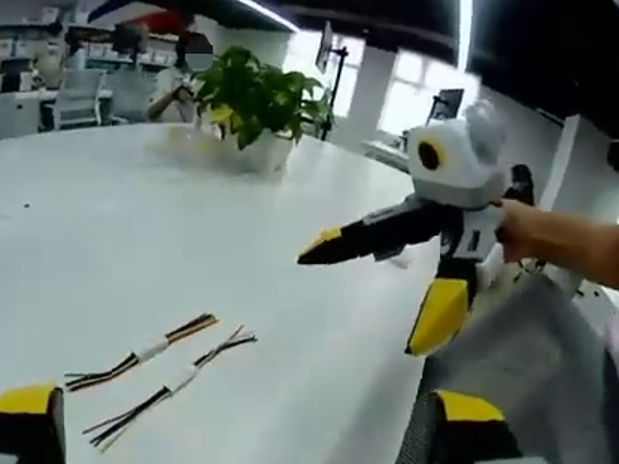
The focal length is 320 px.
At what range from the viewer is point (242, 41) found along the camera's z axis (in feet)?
19.226

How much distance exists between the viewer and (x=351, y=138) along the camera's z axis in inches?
229.30

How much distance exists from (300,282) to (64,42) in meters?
5.565

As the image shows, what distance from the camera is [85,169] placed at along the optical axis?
1.809 feet

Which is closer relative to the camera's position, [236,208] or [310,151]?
[236,208]

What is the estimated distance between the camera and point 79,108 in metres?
2.458

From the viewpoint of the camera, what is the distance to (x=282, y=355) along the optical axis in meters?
0.285

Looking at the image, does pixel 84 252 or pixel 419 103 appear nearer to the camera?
pixel 84 252

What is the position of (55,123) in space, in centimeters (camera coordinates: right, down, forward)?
(-260.5, -123.0, 237.6)

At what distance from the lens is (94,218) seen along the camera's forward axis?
392 millimetres

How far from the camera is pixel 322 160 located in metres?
1.358

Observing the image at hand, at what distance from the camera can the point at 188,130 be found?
2.729ft

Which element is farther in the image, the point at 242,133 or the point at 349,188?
the point at 349,188

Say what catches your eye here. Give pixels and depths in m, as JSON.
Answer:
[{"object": "potted plant", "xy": [252, 102], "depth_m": 0.721}, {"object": "white table", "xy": [2, 266], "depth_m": 0.230}]

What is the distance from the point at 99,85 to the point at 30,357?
343.0 cm

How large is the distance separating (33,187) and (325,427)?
60.9 centimetres

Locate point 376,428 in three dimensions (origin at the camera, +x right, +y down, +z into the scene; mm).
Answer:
(67, 170, 235)

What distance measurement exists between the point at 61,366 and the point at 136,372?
6.6cm
